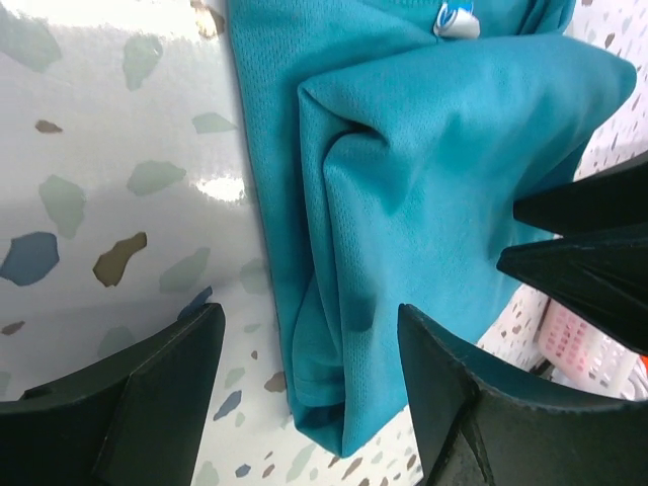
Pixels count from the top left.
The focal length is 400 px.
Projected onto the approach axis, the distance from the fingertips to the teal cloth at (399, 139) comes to 3.0 cm.
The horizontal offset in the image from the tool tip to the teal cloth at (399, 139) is 3.1 cm right.
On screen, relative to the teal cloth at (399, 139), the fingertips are lower.
